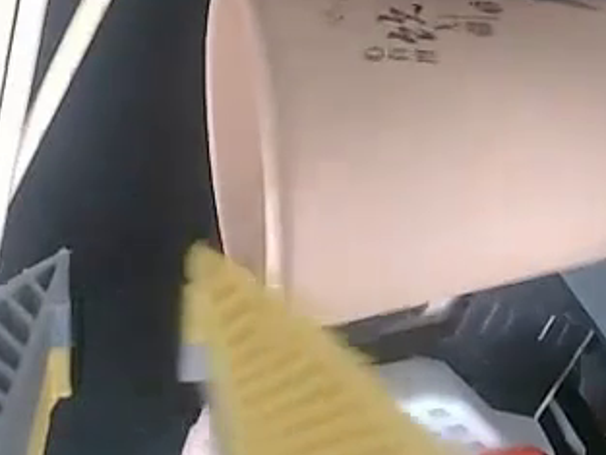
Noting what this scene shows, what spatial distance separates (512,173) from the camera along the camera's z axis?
15.1 cm

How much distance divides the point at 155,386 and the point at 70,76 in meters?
0.096

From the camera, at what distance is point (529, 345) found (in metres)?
0.260

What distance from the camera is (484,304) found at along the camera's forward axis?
0.825 feet

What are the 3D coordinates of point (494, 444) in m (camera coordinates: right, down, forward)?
(0.051, 0.059, 0.260)

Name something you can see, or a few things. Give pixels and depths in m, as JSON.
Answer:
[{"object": "paper cup", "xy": [465, 142], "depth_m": 0.146}]

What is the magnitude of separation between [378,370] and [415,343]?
0.042 feet

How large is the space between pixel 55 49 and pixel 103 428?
4.57 inches

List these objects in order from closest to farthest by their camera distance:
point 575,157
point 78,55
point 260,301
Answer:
point 260,301
point 575,157
point 78,55

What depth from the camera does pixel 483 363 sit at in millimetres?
262

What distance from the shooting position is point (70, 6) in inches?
7.59

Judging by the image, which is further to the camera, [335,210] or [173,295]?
[173,295]

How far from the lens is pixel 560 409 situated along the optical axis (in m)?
0.274

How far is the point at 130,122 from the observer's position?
8.24 inches

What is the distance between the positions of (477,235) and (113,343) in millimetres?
123

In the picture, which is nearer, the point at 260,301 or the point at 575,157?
the point at 260,301

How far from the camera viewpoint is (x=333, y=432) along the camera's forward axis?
10.0 centimetres

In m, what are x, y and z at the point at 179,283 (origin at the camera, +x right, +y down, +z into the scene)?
(-0.033, 0.015, 0.235)
